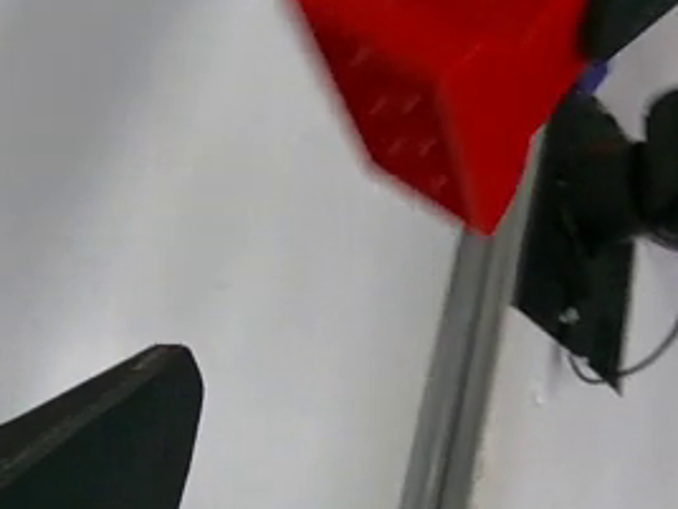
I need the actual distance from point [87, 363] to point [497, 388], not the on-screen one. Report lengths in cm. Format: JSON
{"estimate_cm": 25.0}
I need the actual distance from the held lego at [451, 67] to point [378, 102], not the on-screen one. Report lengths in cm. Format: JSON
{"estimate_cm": 2.0}
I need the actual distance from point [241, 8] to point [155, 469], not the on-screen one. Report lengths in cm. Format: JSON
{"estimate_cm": 40.5}
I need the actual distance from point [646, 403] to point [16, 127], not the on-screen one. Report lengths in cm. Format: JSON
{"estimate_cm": 45.8}
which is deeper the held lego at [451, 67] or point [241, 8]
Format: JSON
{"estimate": "point [241, 8]"}
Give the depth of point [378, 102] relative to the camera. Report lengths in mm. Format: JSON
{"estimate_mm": 165}
